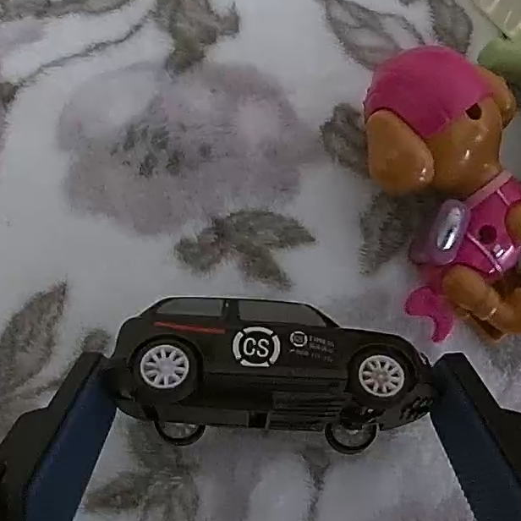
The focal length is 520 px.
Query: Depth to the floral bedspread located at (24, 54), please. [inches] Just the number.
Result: 6
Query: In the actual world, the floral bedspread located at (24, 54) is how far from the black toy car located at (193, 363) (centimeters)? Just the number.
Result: 12
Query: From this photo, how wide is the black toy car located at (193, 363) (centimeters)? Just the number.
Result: 3
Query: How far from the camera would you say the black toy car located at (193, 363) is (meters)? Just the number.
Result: 0.10
